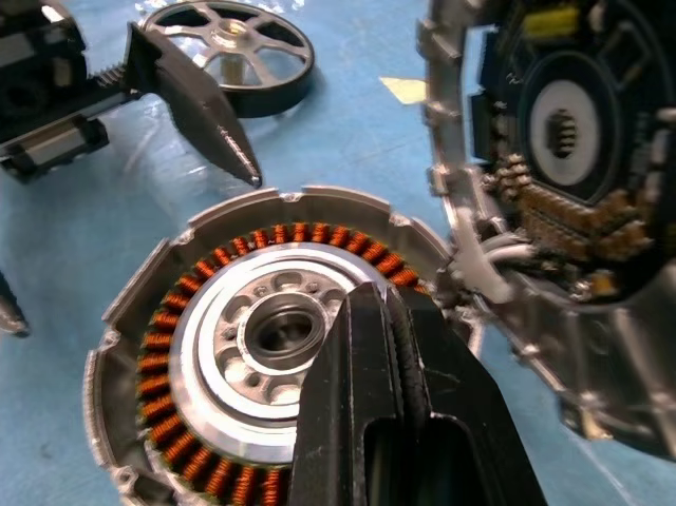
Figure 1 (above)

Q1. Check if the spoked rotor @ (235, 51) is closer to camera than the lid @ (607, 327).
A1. no

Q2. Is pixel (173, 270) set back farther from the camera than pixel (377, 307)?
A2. yes

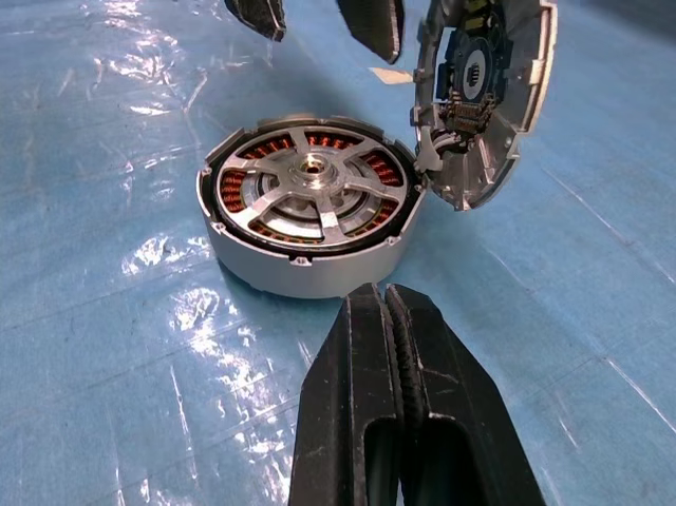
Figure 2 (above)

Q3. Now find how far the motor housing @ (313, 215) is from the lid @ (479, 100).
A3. approximately 74 millimeters

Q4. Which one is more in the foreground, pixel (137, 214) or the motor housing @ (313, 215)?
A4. the motor housing @ (313, 215)

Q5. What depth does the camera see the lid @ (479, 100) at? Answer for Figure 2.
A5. approximately 146 millimeters

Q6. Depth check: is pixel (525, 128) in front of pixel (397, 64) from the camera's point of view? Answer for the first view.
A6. yes

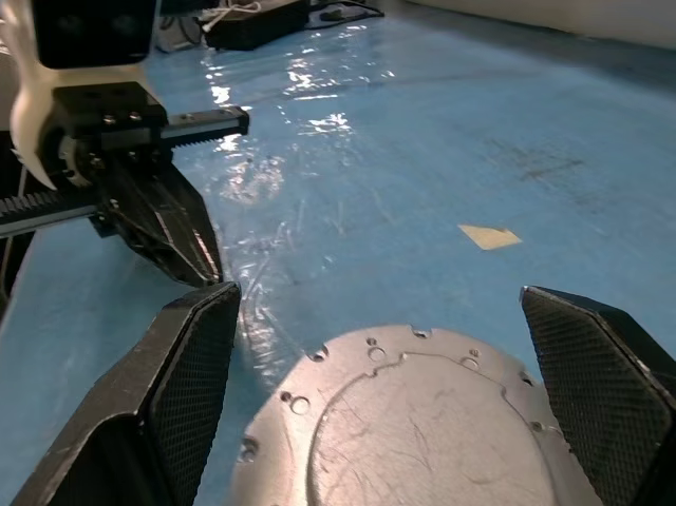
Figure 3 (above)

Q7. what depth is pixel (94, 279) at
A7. approximately 268 millimeters

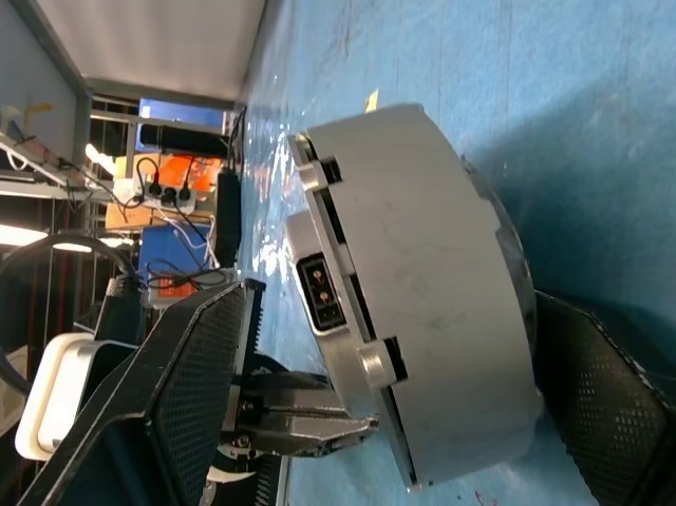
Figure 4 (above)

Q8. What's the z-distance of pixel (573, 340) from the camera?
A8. approximately 77 millimeters

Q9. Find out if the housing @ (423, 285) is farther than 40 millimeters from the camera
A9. yes

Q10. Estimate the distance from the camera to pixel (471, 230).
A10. approximately 75 millimeters

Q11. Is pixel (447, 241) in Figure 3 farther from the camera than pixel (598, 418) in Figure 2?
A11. yes

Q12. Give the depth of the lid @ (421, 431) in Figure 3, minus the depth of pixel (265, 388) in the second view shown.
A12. -70 millimeters

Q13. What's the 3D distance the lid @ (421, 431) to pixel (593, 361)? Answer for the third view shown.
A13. approximately 35 millimeters

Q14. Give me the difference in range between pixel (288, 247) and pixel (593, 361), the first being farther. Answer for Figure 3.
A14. approximately 195 millimeters

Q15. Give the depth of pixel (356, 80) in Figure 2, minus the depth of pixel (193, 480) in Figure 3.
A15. 250 millimeters

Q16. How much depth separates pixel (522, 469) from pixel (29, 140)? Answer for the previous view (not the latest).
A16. approximately 91 millimeters

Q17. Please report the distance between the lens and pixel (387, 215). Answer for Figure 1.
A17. approximately 128 millimeters

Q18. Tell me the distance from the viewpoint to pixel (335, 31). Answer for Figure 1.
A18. approximately 283 millimeters

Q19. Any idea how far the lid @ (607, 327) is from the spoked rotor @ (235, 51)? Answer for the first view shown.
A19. approximately 209 millimeters

